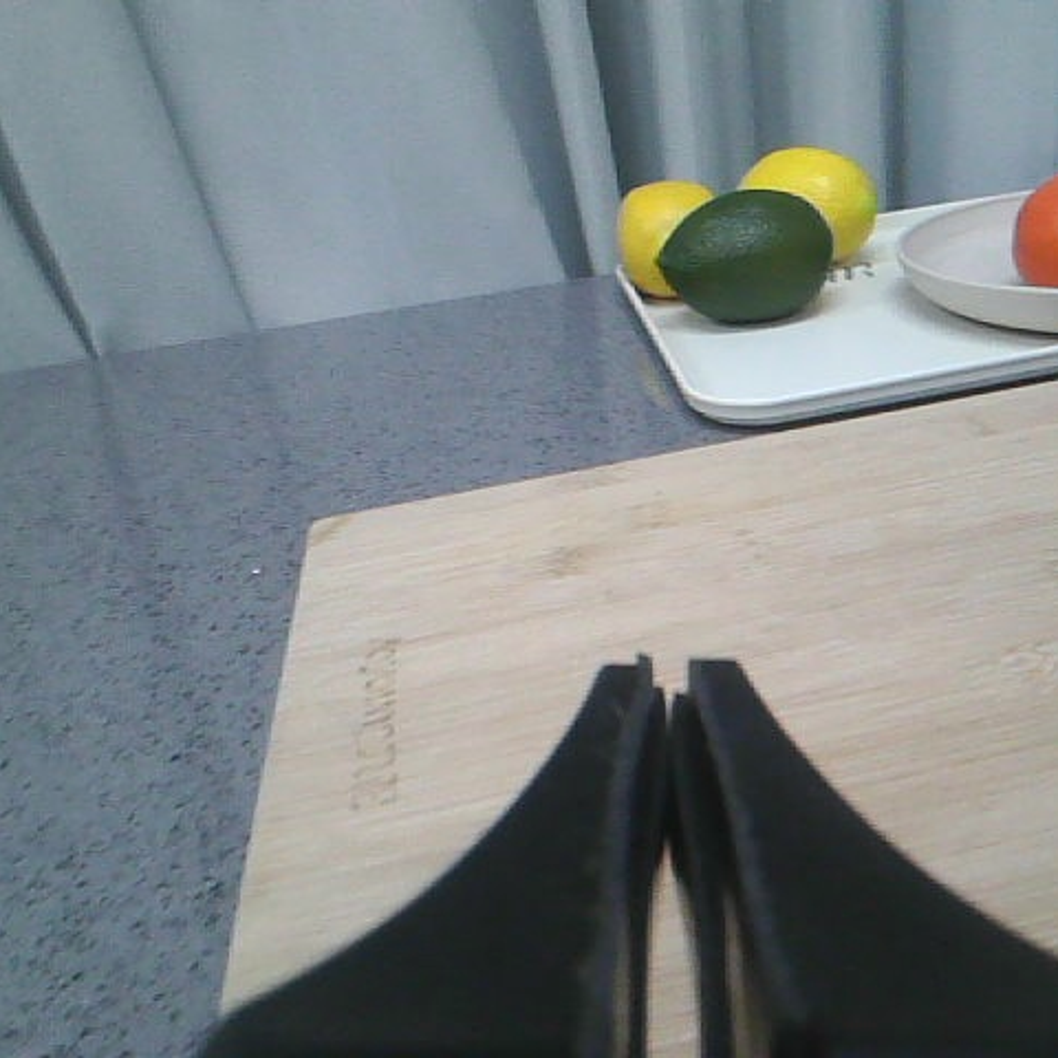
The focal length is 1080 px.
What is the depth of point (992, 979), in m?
0.061
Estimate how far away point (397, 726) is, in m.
0.259
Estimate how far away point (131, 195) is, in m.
0.598
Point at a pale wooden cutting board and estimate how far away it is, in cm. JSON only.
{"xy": [1015, 607], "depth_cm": 27.7}
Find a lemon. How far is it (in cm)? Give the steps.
Location: (821, 175)
Edge pixels: (772, 154), (872, 230)
Size in pixels = sqrt((872 - 772)^2 + (230 - 154)^2) = 126 px
Physical size ≈ 7.2 cm
Distance from the camera = focal length * physical size / size in pixels = 1080 * 7.2 / 126 = 61.7 cm
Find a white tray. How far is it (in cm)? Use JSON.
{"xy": [873, 342], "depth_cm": 50.6}
